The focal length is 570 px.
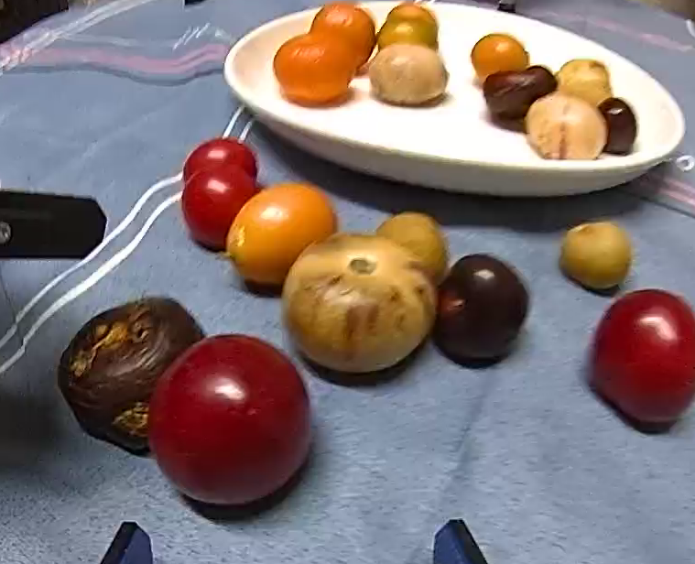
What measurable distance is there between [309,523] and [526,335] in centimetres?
9.6

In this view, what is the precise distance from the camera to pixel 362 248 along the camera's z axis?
168 millimetres

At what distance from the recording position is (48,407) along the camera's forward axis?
6.10 inches

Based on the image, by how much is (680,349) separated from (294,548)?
0.119 metres

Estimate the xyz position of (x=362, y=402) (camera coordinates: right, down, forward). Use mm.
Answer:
(4, 34, 160)

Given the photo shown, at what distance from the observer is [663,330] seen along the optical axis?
0.143m

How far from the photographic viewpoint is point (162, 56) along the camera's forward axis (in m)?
0.403

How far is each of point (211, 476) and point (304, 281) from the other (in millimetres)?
63

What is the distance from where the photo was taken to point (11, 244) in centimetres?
12.3

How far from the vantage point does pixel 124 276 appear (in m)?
0.203

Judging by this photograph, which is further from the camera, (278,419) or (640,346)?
(640,346)

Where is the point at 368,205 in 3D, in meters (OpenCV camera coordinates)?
(0.009, -0.033, 0.238)

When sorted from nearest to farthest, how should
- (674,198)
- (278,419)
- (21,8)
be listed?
1. (278,419)
2. (674,198)
3. (21,8)

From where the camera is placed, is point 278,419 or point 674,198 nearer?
point 278,419

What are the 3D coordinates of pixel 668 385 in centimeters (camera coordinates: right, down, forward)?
(9.2, 2.5, 14.0)

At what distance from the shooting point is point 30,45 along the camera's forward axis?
457mm

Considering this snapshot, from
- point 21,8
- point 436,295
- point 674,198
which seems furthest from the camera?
point 21,8

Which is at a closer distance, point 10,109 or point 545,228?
point 545,228

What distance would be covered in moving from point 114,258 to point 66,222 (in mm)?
76

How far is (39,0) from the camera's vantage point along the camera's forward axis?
4.383 feet

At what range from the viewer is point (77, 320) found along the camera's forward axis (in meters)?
0.184

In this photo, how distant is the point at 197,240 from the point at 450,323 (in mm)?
107

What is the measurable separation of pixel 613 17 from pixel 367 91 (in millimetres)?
396
